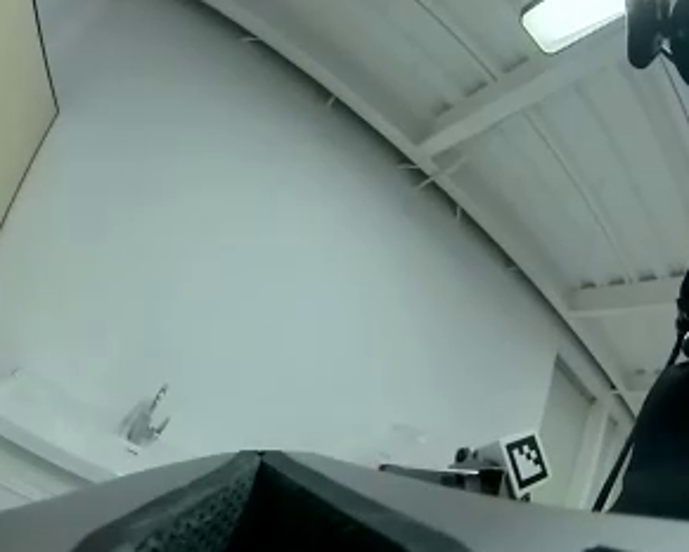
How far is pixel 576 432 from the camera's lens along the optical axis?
3531 millimetres

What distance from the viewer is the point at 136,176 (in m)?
1.313

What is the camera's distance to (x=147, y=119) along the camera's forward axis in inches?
54.07

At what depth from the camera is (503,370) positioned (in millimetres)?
2548

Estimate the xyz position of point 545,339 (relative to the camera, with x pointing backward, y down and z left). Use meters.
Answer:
(-2.993, 0.529, -1.733)

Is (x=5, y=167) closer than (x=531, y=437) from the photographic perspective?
No

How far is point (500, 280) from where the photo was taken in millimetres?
2676

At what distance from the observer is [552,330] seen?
3.090 m

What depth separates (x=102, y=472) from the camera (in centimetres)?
69.2

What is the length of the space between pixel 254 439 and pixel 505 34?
7.061ft

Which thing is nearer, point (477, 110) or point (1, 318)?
point (1, 318)

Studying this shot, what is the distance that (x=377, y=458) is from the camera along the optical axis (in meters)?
1.800

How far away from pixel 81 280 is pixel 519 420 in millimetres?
2990

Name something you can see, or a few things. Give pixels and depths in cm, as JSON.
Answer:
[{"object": "vanity", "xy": [10, 446], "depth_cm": 58.5}]

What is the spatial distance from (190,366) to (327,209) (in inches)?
40.78

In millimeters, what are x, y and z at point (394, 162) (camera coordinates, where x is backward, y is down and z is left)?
(-2212, -699, -321)

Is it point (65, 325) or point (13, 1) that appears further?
point (65, 325)

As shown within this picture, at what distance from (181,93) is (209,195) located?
0.547m
